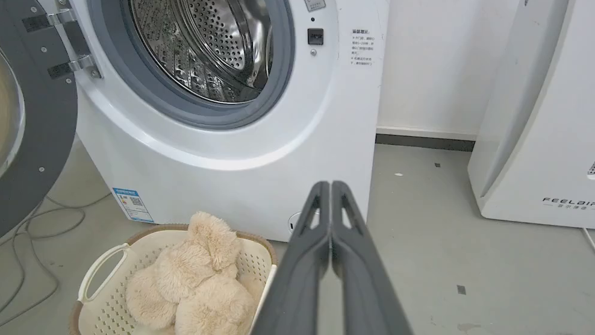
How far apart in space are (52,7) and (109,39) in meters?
0.098

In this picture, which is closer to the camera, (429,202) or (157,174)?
(157,174)

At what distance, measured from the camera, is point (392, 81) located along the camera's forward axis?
0.907 m

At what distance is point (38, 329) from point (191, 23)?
0.747 m

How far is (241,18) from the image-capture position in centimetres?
79.9

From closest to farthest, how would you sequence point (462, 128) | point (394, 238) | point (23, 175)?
point (23, 175) → point (394, 238) → point (462, 128)

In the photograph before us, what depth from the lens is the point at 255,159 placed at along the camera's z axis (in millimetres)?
575

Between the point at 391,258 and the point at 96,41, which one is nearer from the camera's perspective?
the point at 96,41

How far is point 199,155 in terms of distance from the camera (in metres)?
0.610

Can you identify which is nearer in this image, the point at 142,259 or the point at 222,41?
the point at 142,259

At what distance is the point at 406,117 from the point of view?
3.160 ft

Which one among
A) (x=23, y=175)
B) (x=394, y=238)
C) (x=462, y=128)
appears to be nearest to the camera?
(x=23, y=175)

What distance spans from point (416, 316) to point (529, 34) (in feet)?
1.959

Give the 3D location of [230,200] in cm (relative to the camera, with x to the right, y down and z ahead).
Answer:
(-14.3, 7.1, 64.9)

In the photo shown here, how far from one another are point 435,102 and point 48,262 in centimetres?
115.0

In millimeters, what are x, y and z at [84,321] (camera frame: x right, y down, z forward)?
(-330, 239, 472)

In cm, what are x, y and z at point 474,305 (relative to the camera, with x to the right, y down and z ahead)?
(35.9, 28.0, 55.7)

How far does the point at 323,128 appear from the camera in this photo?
1.580ft

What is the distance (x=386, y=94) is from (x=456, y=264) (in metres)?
0.554

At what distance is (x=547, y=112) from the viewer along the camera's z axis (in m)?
0.513

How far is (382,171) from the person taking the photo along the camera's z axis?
93.5 centimetres

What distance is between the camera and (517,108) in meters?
0.573

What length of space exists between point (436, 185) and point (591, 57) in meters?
0.489
